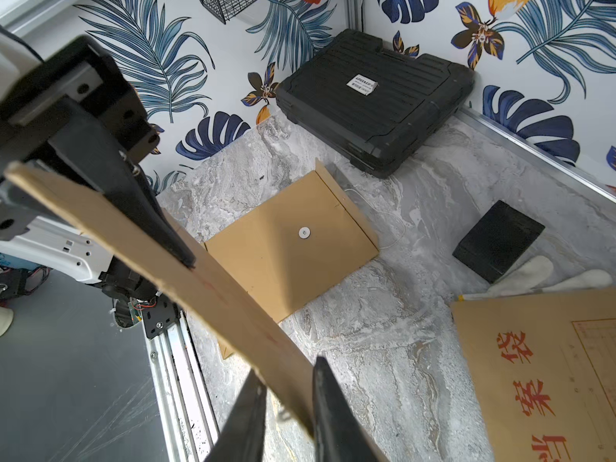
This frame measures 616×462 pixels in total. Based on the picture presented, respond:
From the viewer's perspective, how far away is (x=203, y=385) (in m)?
0.453

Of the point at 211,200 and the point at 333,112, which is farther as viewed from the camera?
the point at 211,200

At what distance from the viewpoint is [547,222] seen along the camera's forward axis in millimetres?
460

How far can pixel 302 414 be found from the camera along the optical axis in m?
0.083

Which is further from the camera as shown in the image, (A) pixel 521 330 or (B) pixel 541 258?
(B) pixel 541 258

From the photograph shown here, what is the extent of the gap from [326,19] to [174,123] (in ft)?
1.594

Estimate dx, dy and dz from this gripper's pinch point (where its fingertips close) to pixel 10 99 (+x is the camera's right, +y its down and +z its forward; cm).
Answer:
(-13.1, -10.5, 1.2)

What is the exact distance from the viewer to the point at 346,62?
0.637 meters

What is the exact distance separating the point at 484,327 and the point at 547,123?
1.243 feet

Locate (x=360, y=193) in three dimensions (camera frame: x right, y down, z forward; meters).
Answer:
(0.111, -0.077, 0.562)

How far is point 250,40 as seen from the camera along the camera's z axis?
624 mm

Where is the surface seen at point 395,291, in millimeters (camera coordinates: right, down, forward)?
(150, 96, 460)

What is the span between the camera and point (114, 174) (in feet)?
0.381

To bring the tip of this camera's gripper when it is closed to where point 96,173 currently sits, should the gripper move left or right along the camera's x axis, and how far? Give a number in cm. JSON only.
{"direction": "left", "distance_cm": 9.2}

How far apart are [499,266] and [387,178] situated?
250mm

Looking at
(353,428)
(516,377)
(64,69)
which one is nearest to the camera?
(353,428)

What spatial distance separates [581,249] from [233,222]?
625 mm

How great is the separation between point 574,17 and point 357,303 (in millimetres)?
508

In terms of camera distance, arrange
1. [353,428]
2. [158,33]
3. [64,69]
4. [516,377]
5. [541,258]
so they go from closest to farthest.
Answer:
[353,428], [64,69], [516,377], [541,258], [158,33]

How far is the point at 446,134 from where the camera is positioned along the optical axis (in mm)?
579

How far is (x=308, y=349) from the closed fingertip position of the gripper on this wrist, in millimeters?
376

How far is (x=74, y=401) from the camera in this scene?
48.4cm

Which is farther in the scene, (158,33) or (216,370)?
(158,33)

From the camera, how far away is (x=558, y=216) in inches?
18.18

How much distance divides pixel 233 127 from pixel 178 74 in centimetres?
19.9

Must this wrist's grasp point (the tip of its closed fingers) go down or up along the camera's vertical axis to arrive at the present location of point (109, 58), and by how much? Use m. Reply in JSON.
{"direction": "up", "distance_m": 0.135}

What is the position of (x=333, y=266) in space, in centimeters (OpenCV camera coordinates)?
(4.7, 6.3, 50.0)
